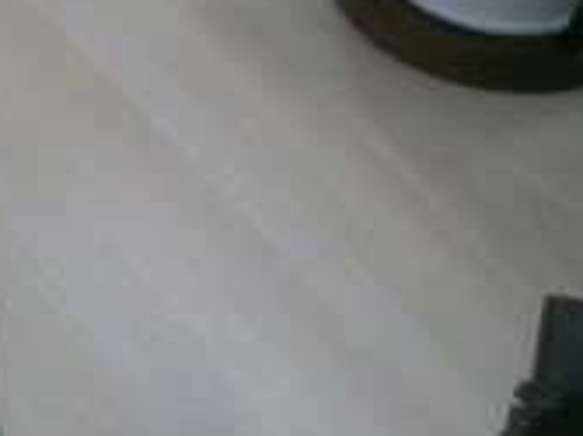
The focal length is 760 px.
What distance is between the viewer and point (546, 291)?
192mm

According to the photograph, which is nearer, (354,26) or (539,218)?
(539,218)

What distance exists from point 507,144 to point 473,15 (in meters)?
0.038

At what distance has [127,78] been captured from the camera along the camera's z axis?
228 mm

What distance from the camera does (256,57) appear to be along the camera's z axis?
0.237 metres

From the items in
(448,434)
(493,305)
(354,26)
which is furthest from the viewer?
(354,26)

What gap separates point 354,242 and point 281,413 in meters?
0.052

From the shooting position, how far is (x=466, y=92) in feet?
0.773

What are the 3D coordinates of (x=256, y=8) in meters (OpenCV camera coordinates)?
(-0.012, -0.067, 0.252)

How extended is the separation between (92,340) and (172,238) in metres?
0.035

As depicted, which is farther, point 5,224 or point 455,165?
point 455,165

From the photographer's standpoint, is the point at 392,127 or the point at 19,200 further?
the point at 392,127

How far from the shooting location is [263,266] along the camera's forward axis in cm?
18.9

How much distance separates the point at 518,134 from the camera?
0.742 feet

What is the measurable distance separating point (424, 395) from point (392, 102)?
9.3 cm

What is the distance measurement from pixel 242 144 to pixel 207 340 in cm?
6.3

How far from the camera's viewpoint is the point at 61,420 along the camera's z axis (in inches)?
6.23

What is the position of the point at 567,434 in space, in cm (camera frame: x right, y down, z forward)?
(3.2, 2.6, 9.2)

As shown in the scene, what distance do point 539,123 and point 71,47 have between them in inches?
5.52

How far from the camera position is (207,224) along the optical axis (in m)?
0.195

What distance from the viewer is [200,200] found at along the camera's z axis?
20.0 centimetres

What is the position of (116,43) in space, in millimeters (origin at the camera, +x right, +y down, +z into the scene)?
(-55, -54, 237)

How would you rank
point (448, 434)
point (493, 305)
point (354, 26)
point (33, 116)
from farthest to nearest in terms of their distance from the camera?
point (354, 26) → point (33, 116) → point (493, 305) → point (448, 434)
